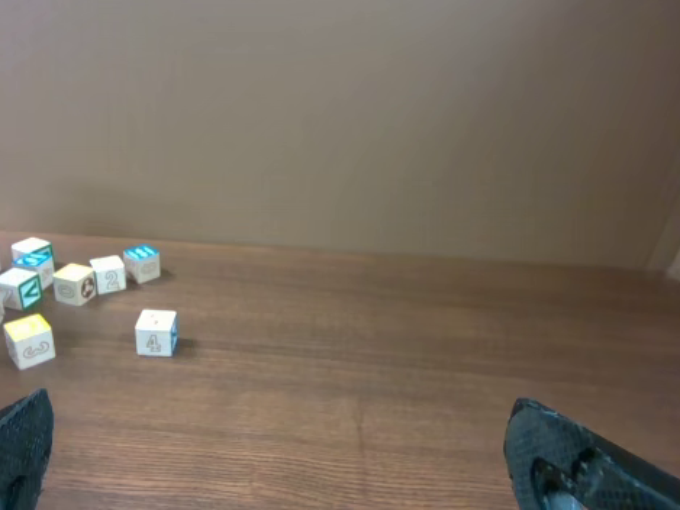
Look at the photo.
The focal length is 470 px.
Please estimate the fingertips' distance from the yellow block at pixel <31, 326>. [centimetres]
Roughly 35.8 cm.

What lateral correction lines the TCP up with the plain block at pixel <108, 265>? [centimetres]
Close to 18.4 cm left.

